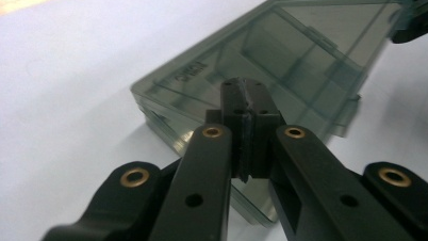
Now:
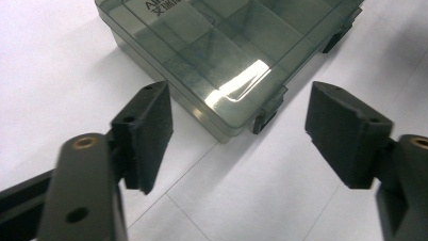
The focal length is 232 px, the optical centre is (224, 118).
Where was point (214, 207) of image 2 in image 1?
out of view
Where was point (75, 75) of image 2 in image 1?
[98, 150]
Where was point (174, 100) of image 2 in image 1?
hidden
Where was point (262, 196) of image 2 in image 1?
out of view
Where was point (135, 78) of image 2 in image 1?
[159, 152]
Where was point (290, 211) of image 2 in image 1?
out of view
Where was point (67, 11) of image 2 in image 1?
[90, 80]
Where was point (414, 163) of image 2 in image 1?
on the gripper
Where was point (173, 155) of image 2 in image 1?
hidden
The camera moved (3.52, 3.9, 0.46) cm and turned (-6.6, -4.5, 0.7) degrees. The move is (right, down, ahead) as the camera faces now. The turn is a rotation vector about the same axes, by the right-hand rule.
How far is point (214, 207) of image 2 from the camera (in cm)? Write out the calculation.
Same point in image 1: out of view, so can't triangulate
Depth by eye ≈ 16.1 cm
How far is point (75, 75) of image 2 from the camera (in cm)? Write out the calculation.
Same point in image 1: (98, 150)
Lens distortion: small
Corrected for the turn = (98, 150) rotated by (6.6, 4.5, -0.7) degrees = (122, 124)
Disparity in y = 124 − 75 = 49 px
Pixels from centre = 124 − 118 = 6 px
Depth = (focal length × move down − pixels from centre × move ahead) ÷ disparity = (232 × 3.9 − 6 × 0.46) ÷ 49 = (904.8 − 2.76) ÷ 49 = 902.04 ÷ 49 = 18.4 cm
